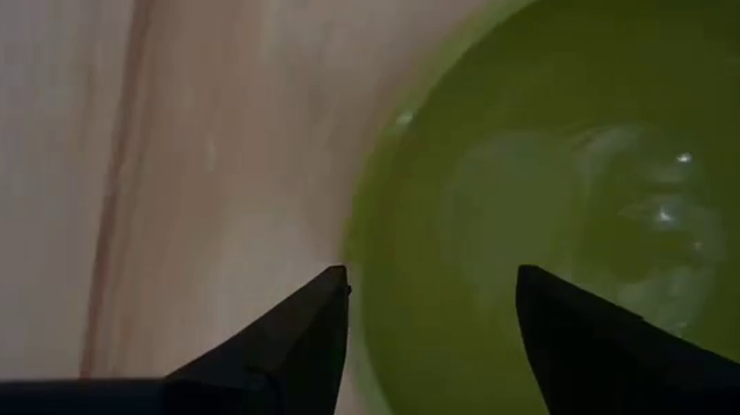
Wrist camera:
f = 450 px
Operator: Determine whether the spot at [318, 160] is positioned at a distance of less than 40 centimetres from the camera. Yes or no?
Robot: Yes
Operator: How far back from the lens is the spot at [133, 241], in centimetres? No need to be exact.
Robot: 19 centimetres
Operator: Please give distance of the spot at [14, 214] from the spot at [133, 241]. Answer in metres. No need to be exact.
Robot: 0.04 metres
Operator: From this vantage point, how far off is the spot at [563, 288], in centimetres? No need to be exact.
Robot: 9 centimetres
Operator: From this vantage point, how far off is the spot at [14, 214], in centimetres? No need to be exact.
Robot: 17 centimetres
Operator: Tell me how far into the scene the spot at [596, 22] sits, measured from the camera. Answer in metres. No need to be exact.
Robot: 0.16 metres
